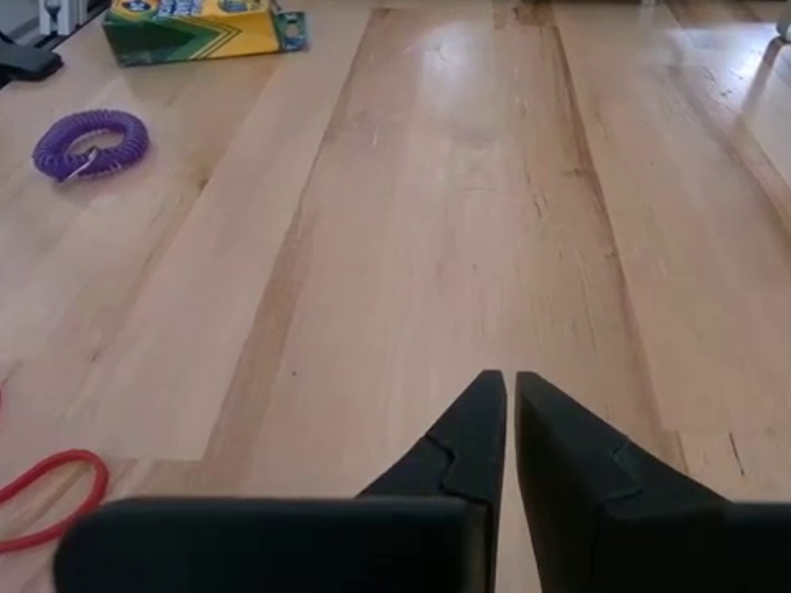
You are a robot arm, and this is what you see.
The yellow-and-green crayon box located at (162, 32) within 60 centimeters of the fingers' ends?
[a] Yes
[b] No
[a]

